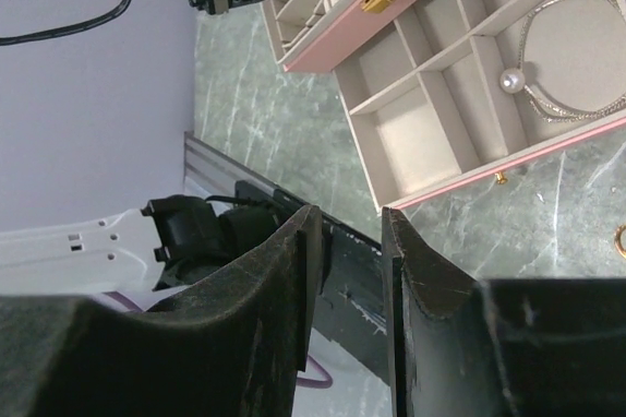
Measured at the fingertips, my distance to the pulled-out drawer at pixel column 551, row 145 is 6 in.
